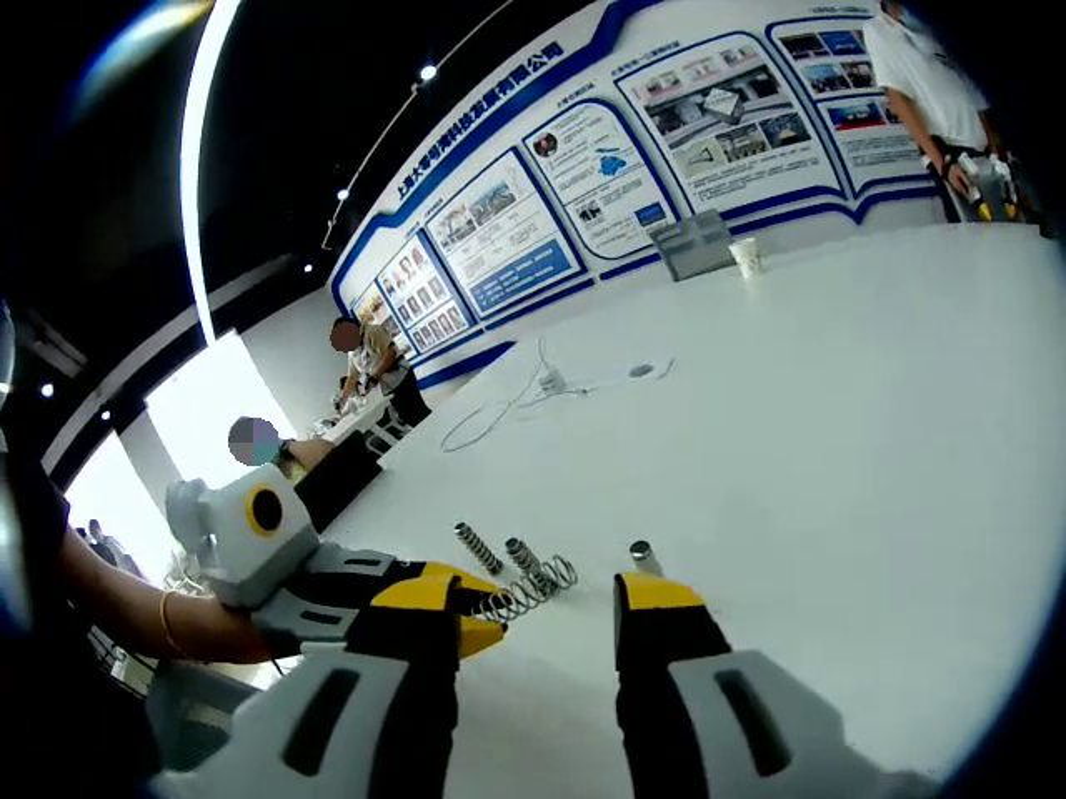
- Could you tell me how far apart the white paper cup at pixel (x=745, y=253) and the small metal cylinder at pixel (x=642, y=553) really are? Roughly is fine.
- 763 mm
